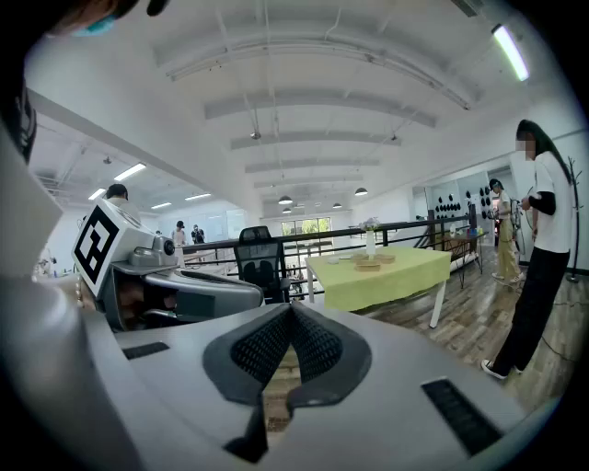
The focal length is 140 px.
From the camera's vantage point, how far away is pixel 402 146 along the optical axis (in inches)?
141.86

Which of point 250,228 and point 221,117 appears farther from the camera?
point 221,117

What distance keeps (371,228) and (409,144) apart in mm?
4609

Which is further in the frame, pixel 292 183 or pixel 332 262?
pixel 292 183

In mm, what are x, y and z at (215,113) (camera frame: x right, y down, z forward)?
(-1540, -2358, 2040)

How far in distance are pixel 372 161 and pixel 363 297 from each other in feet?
19.541

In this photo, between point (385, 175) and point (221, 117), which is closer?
point (221, 117)

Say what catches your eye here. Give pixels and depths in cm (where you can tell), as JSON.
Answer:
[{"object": "black chair", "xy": [259, 264], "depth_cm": 140.0}, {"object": "person", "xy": [542, 268]}, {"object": "wood floor", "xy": [460, 323]}, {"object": "vase", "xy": [370, 242], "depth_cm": 129.1}, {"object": "table", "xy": [396, 282], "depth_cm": 73.9}, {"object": "railing", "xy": [405, 227], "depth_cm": 172.1}]

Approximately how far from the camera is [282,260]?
1.663 metres

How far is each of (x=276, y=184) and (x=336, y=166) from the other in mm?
2504

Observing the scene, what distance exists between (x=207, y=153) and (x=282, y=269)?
2.967 meters

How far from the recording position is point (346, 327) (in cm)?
6.5

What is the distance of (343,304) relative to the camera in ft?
2.324

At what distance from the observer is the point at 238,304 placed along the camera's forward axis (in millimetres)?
93

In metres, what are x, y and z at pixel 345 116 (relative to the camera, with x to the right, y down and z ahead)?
(1.288, -2.851, 2.713)

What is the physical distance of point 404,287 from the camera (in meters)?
0.743

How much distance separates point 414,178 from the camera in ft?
11.832

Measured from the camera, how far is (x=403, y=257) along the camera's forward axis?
98.4cm
